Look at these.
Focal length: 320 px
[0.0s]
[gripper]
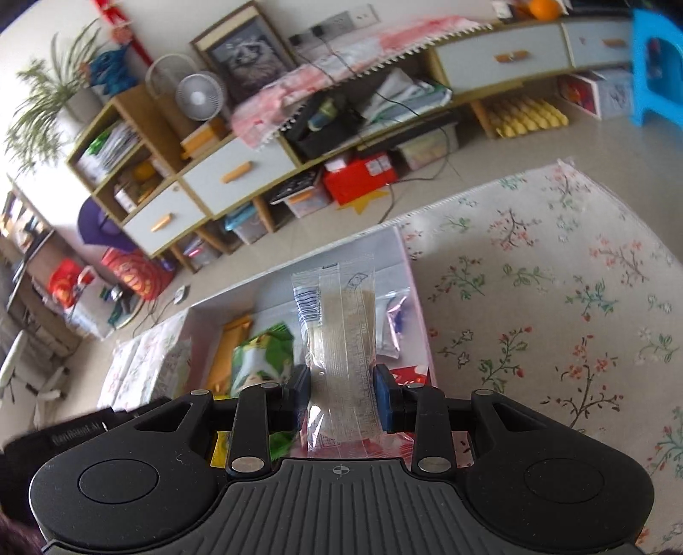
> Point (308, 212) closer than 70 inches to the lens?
yes
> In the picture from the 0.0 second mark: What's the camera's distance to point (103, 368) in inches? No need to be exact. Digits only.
52
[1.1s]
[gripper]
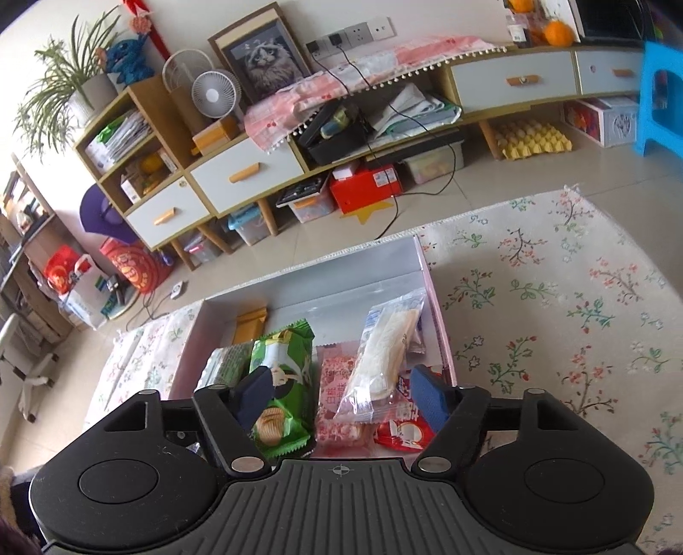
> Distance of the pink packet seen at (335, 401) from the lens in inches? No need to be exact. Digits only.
9
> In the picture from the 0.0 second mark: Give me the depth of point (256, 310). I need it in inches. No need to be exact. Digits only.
14
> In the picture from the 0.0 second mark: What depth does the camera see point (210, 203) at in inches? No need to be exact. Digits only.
41
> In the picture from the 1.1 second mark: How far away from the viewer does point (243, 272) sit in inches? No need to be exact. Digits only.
44
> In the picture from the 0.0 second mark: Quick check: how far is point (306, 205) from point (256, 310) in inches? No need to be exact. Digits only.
33
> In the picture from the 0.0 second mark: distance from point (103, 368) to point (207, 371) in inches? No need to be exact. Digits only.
60
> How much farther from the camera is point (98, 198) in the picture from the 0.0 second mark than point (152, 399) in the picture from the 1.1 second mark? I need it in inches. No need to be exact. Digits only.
35
